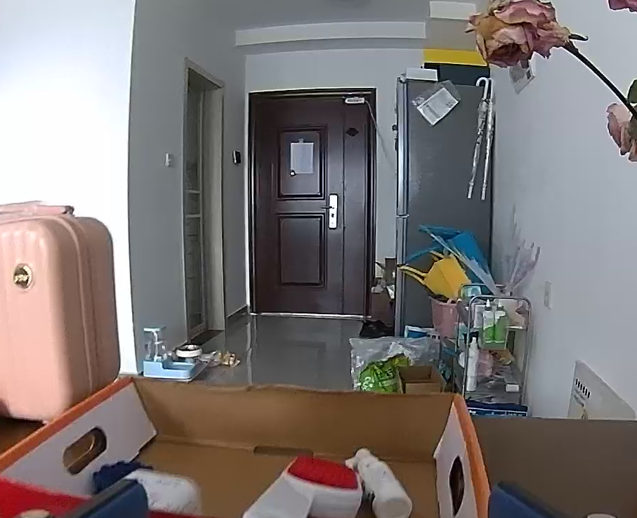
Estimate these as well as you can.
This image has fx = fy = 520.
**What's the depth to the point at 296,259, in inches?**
192.3in

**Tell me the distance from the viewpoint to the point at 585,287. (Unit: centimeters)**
136.8cm

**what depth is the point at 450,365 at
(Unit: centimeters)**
230.7cm

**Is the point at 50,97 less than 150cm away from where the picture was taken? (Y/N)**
N

